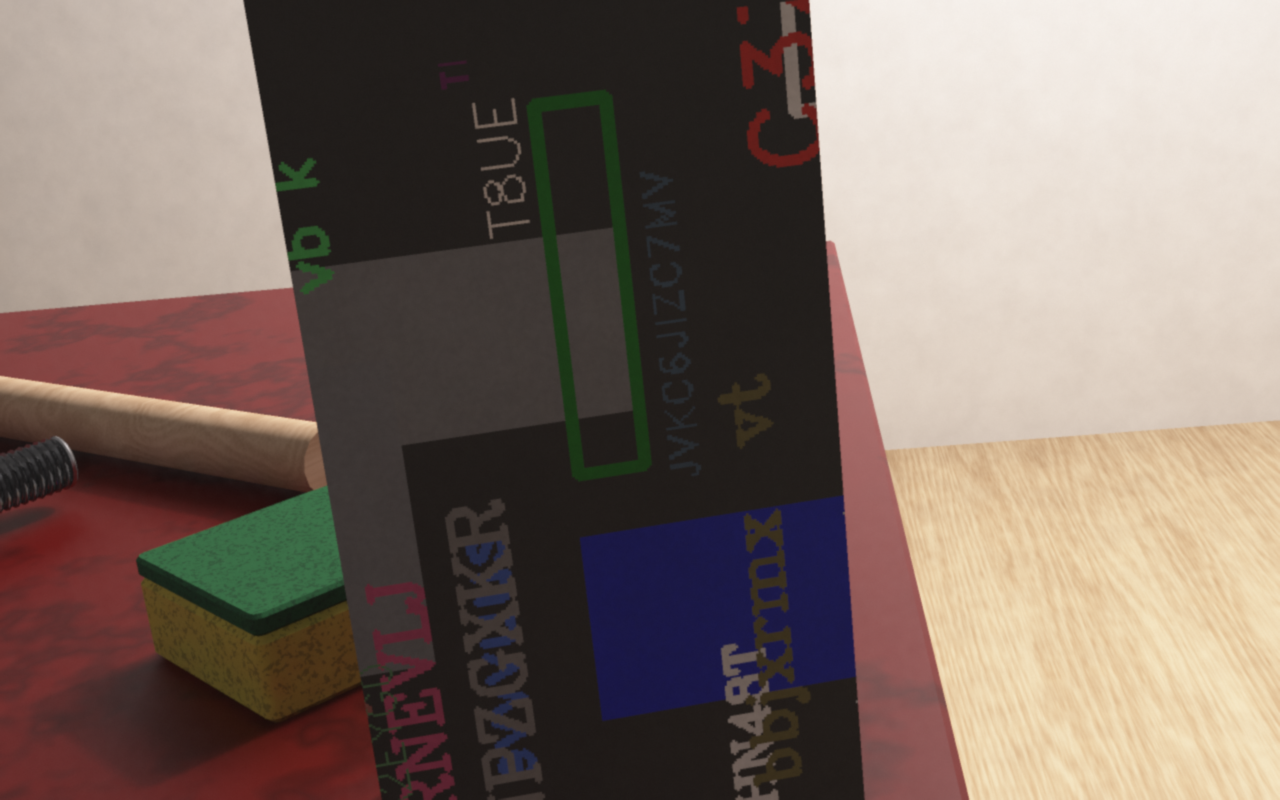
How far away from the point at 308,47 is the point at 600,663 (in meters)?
0.08

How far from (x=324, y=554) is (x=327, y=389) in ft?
0.86

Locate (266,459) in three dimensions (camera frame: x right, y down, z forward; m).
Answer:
(-0.129, 0.021, 0.560)

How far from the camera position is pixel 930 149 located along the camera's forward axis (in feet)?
8.71

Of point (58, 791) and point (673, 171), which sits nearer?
point (673, 171)

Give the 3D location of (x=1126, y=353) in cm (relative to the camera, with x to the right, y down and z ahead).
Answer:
(82.2, -7.9, 274.3)

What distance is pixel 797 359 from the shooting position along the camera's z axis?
0.19 meters

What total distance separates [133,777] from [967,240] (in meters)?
2.43

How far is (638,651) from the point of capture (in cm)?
19.4

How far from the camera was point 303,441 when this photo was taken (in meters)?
0.55

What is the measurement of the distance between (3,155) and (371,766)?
103.33 inches

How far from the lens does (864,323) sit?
2.75m

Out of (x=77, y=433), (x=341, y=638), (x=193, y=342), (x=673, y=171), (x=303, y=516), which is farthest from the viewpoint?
(x=193, y=342)

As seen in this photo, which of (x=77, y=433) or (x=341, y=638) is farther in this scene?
(x=77, y=433)

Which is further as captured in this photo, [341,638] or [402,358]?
[341,638]

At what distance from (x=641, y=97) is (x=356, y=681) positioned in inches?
10.94

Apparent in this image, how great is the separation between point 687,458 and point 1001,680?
190.5 cm

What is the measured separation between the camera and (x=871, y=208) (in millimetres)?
2692

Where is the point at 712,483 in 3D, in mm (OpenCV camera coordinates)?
(8, 10, 190)

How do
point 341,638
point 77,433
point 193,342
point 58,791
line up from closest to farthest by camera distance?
point 58,791, point 341,638, point 77,433, point 193,342

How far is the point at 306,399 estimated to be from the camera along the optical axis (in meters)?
0.68

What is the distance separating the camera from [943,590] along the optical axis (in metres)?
2.27

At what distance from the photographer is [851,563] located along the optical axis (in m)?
0.47
